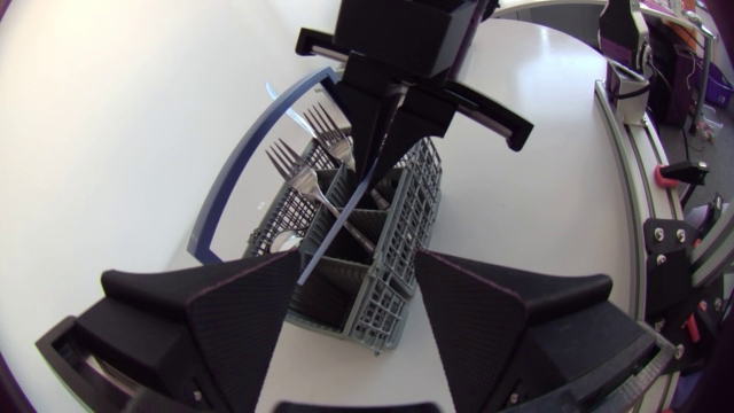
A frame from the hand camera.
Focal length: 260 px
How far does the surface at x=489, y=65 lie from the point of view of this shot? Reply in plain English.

Close to 47.7 cm.

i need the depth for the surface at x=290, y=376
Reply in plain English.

Depth: 25.3 cm.

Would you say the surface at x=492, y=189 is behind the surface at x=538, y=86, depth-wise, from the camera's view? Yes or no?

no

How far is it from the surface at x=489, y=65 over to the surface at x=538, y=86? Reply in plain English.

~13.9 cm

